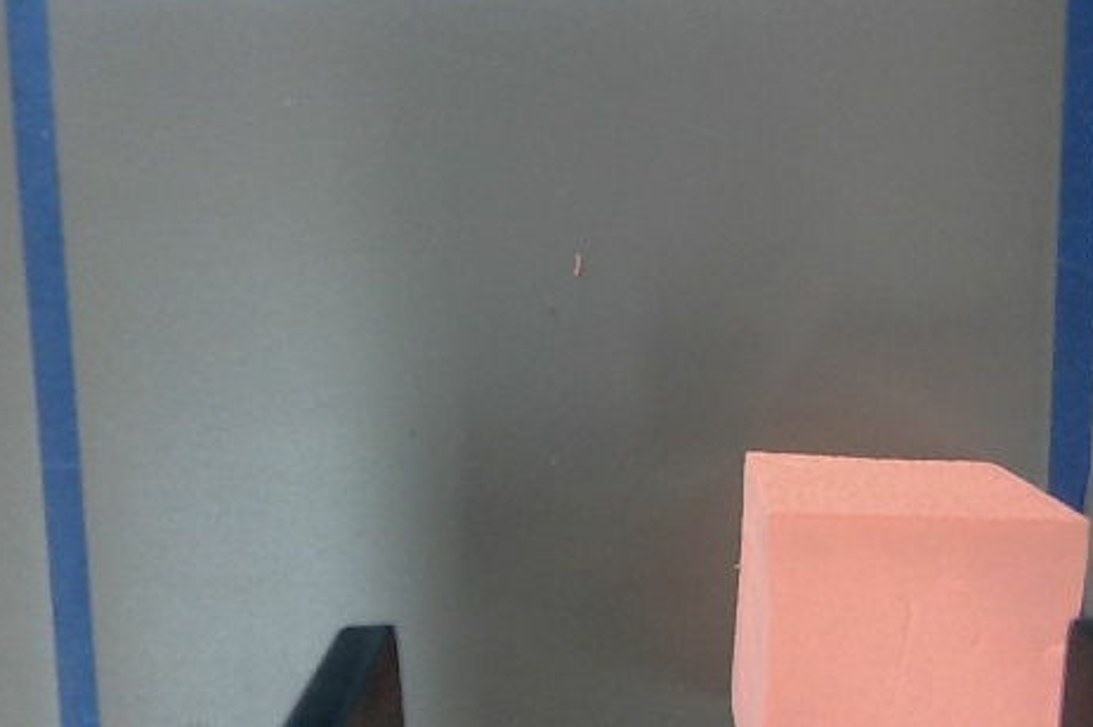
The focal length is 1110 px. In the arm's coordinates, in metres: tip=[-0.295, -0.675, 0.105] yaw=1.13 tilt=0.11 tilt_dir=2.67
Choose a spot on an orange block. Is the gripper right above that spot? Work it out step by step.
Orange block: pixel (910, 588)
Going straight down, the gripper lands at: (706, 506)
Offset right in the image ≈ 0.036 m
Offset up in the image ≈ -0.004 m
Image right, in the arm's axes = (cos(yaw), sin(yaw)) = (cos(1.13), sin(1.13)) = (0.427, 0.904)
Image up, in the arm's axes = (-sin(yaw), cos(yaw)) = (-0.904, 0.427)
Move = offset right × image right + offset up × image up = 0.036 × (0.427, 0.904) + (-0.004) × (-0.904, 0.427) = (0.019, 0.031) m
New position = tip + move = (-0.295, -0.675) + (0.019, 0.031) = (-0.276, -0.644) m
Length of the move = √(0.019² + 0.031²) = 0.036 m
Lined up (within 0.02 m)? 0.036 ≥ 0.02, so no
